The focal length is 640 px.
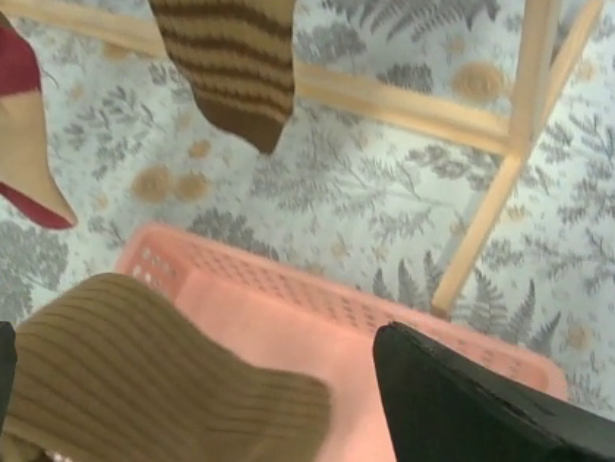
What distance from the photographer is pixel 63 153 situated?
2.007ft

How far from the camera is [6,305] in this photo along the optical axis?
1.818 feet

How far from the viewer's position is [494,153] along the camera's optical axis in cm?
51.4

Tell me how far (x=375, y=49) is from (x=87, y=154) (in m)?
0.287

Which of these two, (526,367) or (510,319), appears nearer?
(526,367)

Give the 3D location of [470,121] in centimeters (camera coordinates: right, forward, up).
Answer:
(11.6, 49.1, 7.9)

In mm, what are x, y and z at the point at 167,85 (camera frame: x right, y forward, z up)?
(-138, 615, 143)

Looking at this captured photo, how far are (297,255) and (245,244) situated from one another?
0.154 ft

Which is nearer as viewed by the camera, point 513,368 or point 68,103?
point 513,368

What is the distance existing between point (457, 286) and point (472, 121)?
0.125 m

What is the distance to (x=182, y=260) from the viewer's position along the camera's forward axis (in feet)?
1.629

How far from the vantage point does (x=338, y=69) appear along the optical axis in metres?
0.579

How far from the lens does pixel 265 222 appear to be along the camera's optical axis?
53.2 cm

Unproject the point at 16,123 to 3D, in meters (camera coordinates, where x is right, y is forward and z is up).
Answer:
(-0.142, 0.293, 0.053)

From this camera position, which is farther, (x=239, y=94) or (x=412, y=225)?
(x=412, y=225)

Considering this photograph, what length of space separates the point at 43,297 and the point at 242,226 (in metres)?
0.197

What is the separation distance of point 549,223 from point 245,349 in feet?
0.781

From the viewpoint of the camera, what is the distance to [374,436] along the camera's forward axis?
1.458ft

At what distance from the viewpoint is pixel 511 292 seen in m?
0.470

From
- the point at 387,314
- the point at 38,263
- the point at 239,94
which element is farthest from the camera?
the point at 38,263

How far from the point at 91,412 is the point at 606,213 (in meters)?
0.410

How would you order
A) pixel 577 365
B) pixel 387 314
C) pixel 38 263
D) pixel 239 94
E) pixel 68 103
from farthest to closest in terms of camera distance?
pixel 68 103 → pixel 38 263 → pixel 577 365 → pixel 387 314 → pixel 239 94

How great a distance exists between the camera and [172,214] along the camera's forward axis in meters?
0.555
